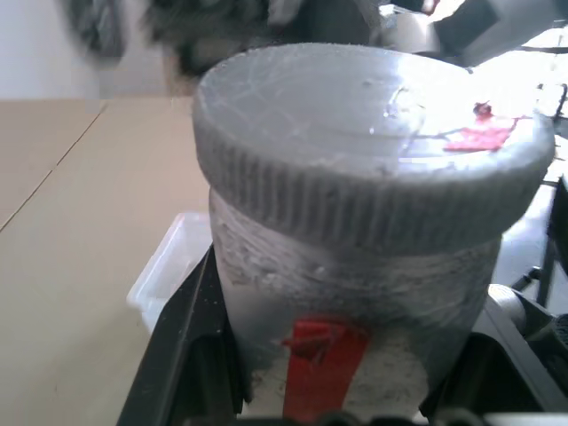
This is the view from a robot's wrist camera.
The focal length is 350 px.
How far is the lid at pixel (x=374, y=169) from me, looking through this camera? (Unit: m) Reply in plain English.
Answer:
About 0.046m.
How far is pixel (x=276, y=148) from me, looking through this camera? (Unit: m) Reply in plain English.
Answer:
About 0.049m.
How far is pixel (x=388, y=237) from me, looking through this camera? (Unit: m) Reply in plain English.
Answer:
About 0.050m.
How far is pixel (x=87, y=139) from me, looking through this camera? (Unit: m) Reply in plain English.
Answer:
About 0.473m.
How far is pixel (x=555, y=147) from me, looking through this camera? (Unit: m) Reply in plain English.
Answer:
About 0.051m.
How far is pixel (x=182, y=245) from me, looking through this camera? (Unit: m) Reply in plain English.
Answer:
About 0.292m.
